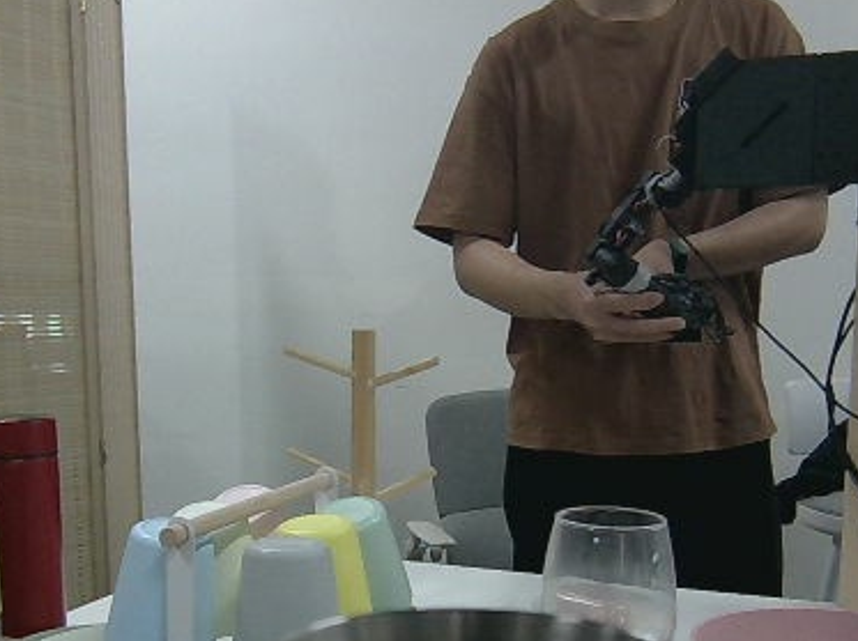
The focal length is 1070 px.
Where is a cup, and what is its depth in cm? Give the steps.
Position in the image: (610, 557)
Endpoints: (545, 555), (674, 581)
Size in pixels = sqrt((674 - 545)^2 + (581 - 555)^2) = 132 px
Real size ≈ 7.1 cm
Depth = focal length * real size / size in pixels = 1070 * 7.1 / 132 = 57.6 cm
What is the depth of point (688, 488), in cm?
144.9
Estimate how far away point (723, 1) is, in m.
1.401
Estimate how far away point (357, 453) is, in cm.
106.2
